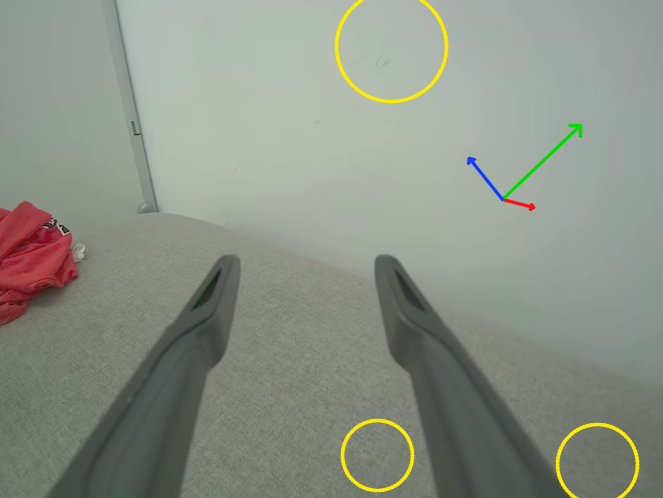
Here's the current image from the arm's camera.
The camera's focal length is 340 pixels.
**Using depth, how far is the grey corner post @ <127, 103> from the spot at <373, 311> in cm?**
84.0 centimetres

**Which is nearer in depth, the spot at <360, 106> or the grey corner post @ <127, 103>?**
the spot at <360, 106>

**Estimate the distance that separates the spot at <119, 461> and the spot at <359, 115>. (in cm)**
55.1 centimetres

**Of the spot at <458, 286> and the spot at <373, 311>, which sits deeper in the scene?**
the spot at <458, 286>

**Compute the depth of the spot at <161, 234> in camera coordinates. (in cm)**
51.0 centimetres

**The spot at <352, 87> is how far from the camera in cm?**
52.8 centimetres

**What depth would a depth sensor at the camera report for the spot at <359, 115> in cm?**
53.7 centimetres

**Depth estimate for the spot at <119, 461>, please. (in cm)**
5.1 centimetres

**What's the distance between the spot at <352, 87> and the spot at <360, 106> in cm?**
3.2 centimetres

